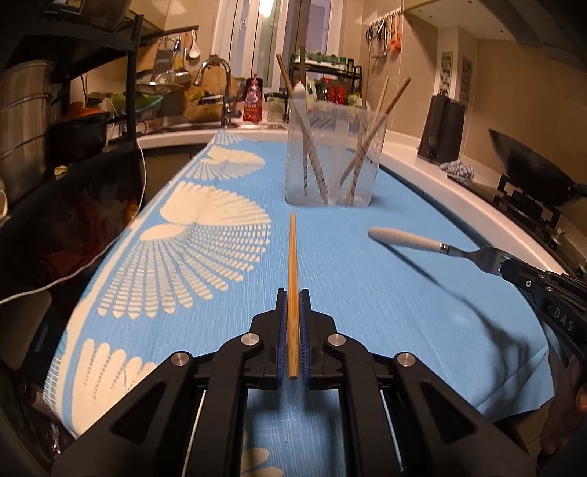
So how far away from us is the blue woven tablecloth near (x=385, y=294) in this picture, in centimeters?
19.0 centimeters
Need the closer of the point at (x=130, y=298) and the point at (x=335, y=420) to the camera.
The point at (x=335, y=420)
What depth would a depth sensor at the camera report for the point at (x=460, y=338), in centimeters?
14.4 centimeters
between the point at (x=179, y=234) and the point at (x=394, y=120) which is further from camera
The point at (x=394, y=120)
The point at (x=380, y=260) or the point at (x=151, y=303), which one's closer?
The point at (x=151, y=303)
